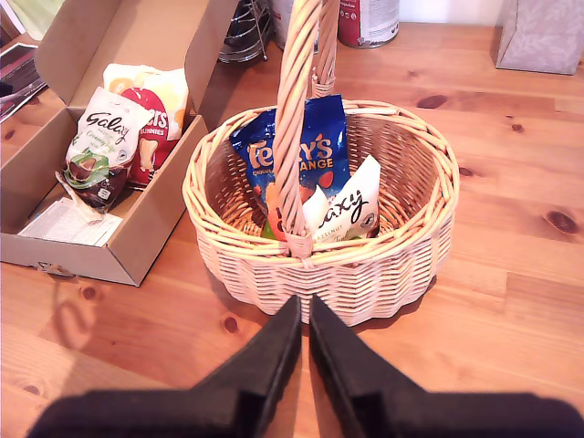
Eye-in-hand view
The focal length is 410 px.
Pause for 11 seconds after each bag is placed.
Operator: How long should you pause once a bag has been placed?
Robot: 11 seconds
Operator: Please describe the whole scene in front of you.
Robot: A pale wicker basket with a tall handle stands on a knotty wooden surface, holding a few bags of sweets. To its left is an open cardboard box with more bags inside, and some cans and other items are at the back. My dark gripper is visible at the bottom of the view.
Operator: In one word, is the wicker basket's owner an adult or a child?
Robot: Unknown
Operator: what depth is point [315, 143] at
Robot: Looks like 14.5 in.
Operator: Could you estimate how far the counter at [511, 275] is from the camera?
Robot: Maybe 14.7 in.
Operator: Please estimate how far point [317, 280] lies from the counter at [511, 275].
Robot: 8.0 in or so.
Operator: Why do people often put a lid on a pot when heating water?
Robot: A lid traps heat and steam, so the water boils faster and uses less energy.
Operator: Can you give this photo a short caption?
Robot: Sweets in a wicker basket
